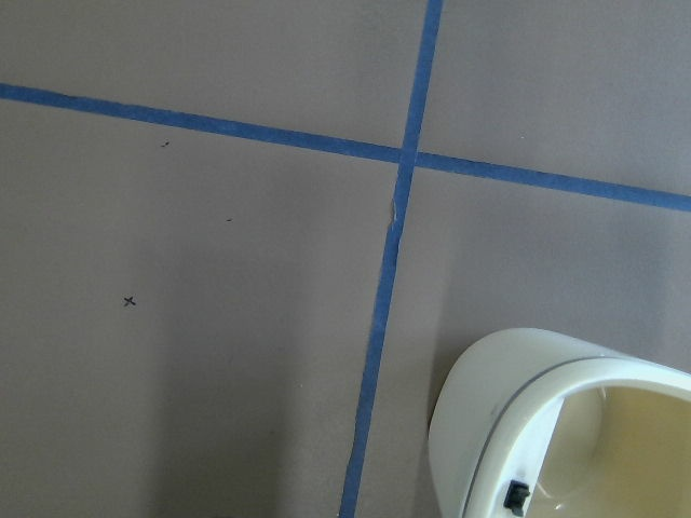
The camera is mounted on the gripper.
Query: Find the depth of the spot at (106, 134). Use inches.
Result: 13.0 in
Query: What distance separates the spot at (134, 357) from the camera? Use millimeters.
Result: 332 mm
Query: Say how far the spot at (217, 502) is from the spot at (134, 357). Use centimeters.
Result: 11.2 cm
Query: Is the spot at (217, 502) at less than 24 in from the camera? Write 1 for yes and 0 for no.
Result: 1
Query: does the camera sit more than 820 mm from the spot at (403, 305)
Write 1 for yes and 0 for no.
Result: 0
